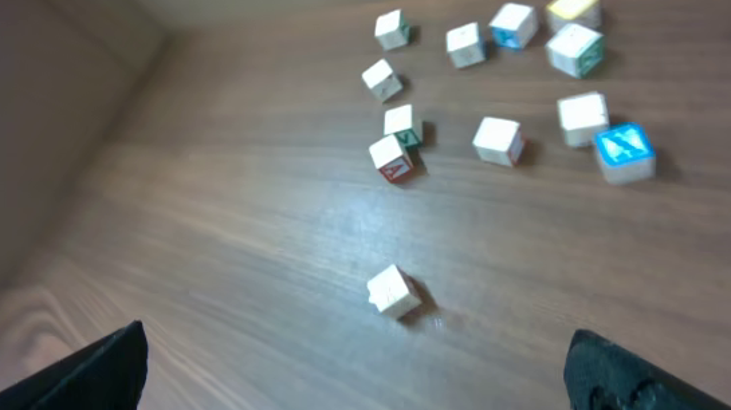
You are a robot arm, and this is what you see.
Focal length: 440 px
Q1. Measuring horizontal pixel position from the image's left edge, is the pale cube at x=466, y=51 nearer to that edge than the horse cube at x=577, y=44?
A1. yes

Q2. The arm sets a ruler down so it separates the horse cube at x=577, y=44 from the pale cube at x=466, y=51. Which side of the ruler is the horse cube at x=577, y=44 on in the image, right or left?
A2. right

